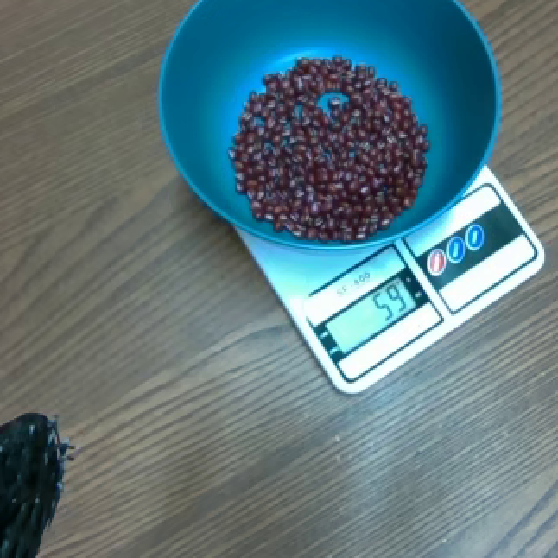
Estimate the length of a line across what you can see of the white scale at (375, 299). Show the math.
Real size ≈ 15.1 cm
Opposite edges: (292, 317), (501, 188)
Size in the image = sqrt((501 - 292)^2 + (317 - 188)^2) = 246 px
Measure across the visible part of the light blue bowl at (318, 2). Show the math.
Real size ≈ 16.8 cm
Opposite edges: (159, 99), (500, 99)
Size in the image = 500 - 159 = 341 px
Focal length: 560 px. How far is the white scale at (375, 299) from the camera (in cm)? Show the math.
Distance = focal length * real size / size in the image = 560 * 15.1 / 246 = 34.4 cm
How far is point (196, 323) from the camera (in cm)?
34.3
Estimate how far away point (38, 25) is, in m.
0.405
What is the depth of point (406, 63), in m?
0.339
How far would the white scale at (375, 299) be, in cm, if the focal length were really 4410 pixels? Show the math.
Distance = focal length * real size / size in the image = 4410 * 15.1 / 246 = 270.7 cm
